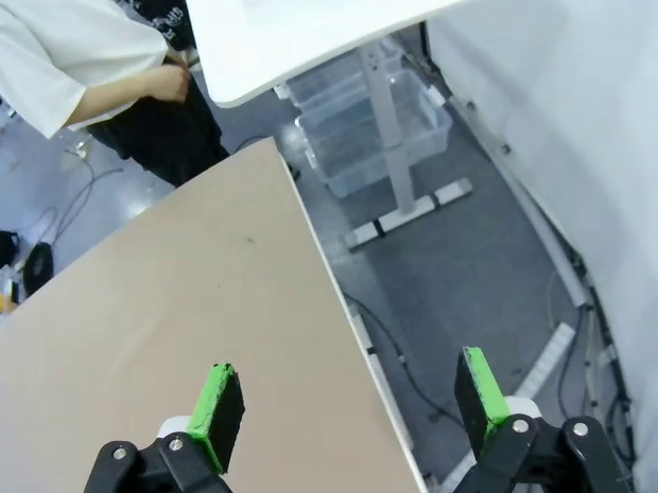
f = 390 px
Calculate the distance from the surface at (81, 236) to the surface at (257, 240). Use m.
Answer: approx 1.98 metres
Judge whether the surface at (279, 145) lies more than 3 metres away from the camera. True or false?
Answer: false
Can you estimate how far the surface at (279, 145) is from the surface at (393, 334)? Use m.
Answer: ~0.93 metres
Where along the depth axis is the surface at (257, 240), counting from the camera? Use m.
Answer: Roughly 0.43 metres from the viewpoint.
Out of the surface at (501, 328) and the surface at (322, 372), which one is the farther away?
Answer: Probably the surface at (501, 328).
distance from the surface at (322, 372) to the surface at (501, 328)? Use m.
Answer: They're about 1.17 metres apart.
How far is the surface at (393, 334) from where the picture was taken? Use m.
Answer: Roughly 1.40 metres.
